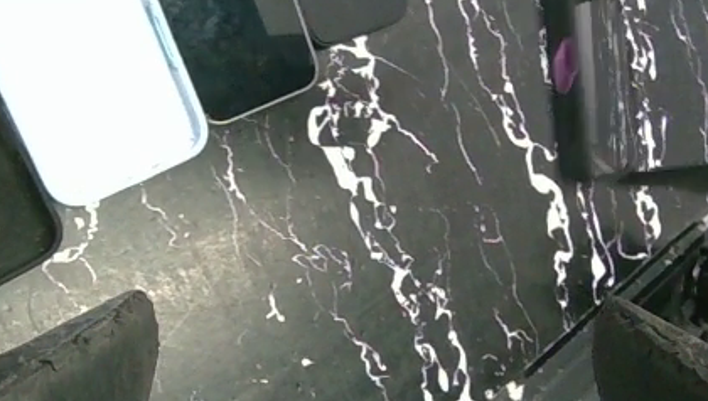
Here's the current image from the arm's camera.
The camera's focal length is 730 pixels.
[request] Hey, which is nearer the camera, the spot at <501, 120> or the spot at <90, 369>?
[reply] The spot at <90, 369>
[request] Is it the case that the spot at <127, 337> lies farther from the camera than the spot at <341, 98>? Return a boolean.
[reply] False
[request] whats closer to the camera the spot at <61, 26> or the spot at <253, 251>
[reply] The spot at <61, 26>
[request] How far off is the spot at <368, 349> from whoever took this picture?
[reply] Roughly 40.3 cm
